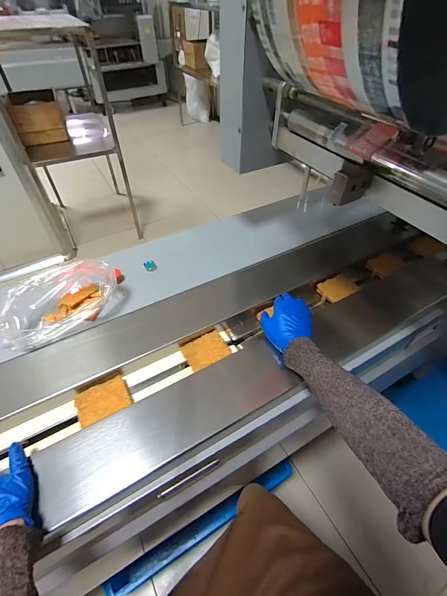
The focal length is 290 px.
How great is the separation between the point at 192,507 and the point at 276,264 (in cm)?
94.6

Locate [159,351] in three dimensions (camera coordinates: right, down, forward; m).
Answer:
(-0.137, 0.114, 0.630)

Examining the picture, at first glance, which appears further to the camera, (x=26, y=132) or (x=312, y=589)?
(x=26, y=132)

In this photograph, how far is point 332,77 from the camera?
0.334m

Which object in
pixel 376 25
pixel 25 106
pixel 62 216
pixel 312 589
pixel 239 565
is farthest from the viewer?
pixel 62 216

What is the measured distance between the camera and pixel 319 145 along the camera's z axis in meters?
0.543

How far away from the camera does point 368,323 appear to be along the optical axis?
2.957 feet

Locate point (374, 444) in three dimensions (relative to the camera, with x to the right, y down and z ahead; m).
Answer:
(0.180, 0.174, 0.350)

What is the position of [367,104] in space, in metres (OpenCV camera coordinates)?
(0.163, -0.218, 0.332)

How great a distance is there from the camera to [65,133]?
5.821 feet

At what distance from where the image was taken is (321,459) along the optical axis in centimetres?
109.9

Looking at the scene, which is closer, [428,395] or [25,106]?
[428,395]

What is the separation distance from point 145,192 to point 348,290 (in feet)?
6.998

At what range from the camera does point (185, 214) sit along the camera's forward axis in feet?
8.559

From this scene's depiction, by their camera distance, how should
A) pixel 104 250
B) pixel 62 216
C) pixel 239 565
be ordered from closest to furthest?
pixel 239 565
pixel 104 250
pixel 62 216

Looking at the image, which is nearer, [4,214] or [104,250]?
[4,214]

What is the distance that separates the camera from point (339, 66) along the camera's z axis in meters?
0.310

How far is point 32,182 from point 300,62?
1.788 metres

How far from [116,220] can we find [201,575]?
248.6 cm

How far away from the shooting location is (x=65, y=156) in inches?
75.35

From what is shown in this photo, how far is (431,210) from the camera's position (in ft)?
1.377

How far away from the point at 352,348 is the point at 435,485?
2.200ft

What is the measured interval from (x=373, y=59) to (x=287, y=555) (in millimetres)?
738
